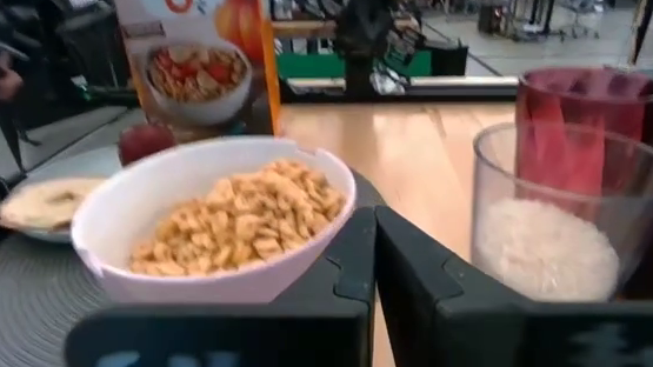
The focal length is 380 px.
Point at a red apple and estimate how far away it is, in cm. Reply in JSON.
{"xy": [147, 138], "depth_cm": 39.8}
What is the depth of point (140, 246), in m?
0.28
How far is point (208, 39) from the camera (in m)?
0.50
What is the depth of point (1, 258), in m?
0.35
